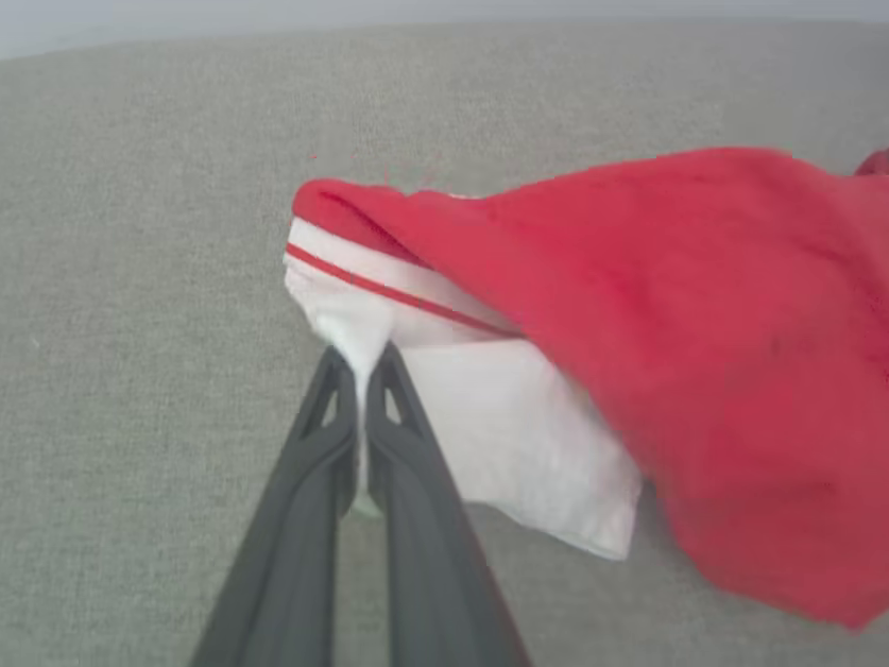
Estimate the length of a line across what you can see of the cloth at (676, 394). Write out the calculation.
Physical span ≈ 12.5 cm
Edge pixels: (671, 156), (680, 545)
Span in pixels = √((680 - 671)² + (545 - 156)²) = 389 px
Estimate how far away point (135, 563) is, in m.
0.171
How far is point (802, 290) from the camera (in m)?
0.145
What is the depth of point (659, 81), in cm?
31.8
